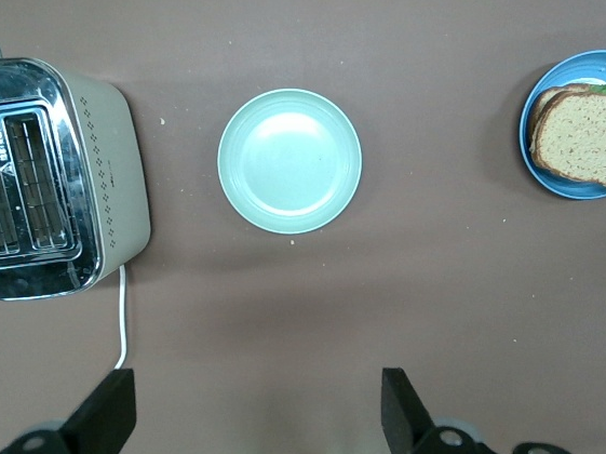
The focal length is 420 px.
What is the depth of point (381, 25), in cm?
56.9
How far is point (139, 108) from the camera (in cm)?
59.0
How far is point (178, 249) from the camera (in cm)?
62.6
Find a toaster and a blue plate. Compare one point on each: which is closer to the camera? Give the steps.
Toaster: at (43, 187), depth: about 43.9 cm
Blue plate: at (288, 151), depth: about 59.2 cm
Comparison: 43.9 < 59.2
Closer to the camera: toaster
